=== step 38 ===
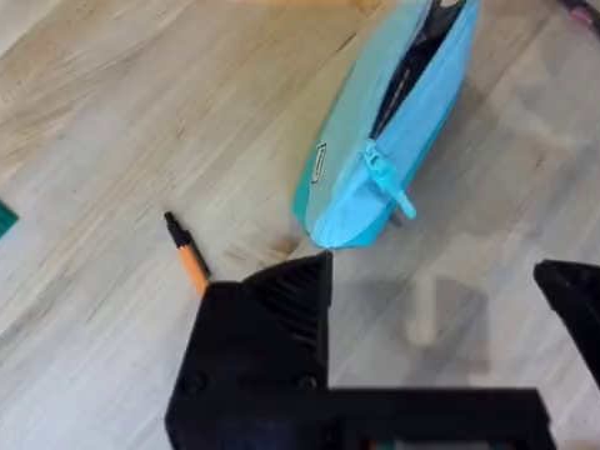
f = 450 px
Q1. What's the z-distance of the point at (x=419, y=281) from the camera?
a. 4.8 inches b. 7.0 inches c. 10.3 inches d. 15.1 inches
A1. d.

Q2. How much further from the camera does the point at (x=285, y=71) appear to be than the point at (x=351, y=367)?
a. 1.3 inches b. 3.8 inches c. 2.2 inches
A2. c.

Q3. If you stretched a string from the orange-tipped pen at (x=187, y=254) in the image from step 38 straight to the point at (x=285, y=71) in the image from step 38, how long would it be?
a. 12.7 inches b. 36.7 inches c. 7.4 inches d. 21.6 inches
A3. c.

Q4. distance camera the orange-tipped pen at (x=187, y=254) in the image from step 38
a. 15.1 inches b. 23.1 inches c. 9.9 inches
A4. a.

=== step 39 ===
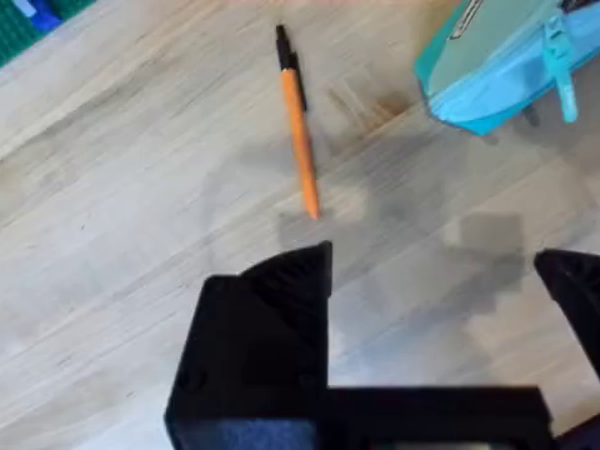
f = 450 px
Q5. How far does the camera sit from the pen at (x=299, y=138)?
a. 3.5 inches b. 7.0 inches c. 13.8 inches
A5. c.

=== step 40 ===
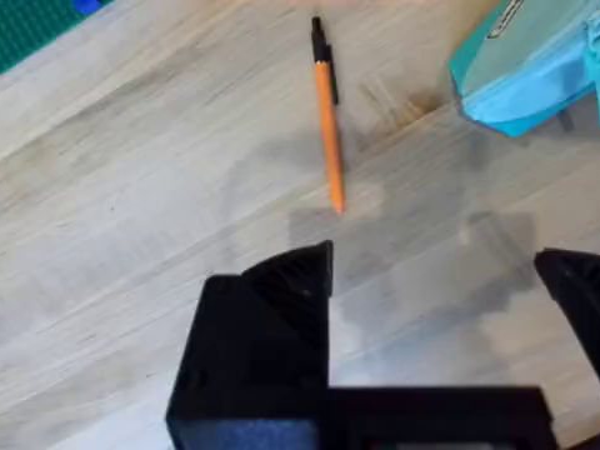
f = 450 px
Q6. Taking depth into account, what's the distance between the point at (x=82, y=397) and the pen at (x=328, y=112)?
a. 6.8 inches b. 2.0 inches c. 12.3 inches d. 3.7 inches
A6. c.

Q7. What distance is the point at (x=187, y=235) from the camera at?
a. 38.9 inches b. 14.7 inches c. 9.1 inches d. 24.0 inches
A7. b.

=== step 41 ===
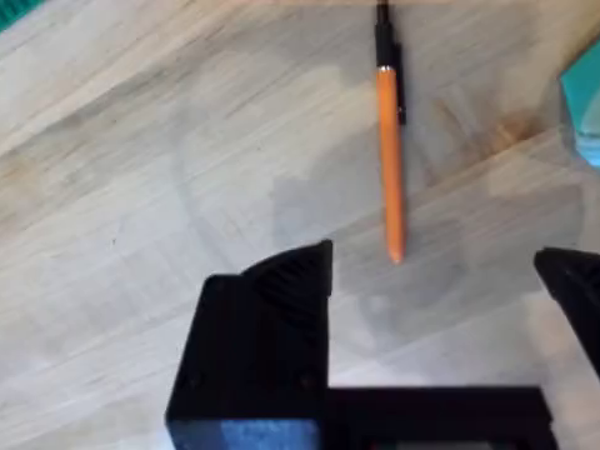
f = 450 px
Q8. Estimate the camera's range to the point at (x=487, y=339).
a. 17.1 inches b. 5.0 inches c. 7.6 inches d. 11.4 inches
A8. d.

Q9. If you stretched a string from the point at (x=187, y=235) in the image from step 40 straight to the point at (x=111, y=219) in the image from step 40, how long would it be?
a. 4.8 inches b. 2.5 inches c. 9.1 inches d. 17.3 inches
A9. b.

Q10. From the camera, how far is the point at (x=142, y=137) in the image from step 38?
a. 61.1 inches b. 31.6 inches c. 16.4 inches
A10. c.

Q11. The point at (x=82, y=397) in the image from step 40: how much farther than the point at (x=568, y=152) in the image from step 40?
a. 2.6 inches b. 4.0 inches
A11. a.

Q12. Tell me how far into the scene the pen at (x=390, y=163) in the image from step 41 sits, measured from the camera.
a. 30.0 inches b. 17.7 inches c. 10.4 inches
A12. c.

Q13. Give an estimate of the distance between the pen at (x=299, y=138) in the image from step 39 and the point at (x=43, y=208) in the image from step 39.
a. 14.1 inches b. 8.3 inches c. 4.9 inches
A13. b.

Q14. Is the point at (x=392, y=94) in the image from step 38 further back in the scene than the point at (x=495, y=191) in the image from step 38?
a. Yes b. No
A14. b.

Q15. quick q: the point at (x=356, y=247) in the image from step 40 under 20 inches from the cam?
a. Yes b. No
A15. a.

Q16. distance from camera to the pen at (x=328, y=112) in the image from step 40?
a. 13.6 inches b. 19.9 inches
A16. a.

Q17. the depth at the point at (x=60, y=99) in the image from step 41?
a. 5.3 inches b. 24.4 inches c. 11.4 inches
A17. c.

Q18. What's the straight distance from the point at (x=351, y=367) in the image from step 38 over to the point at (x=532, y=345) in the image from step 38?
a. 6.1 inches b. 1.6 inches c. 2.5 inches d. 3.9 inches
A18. a.

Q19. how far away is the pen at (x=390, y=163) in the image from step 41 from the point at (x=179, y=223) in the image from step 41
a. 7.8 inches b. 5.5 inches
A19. b.

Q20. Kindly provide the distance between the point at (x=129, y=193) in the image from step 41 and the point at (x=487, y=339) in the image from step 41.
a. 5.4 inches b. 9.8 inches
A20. b.

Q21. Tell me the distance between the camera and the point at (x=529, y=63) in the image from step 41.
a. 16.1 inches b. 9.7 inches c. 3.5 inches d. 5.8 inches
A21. b.

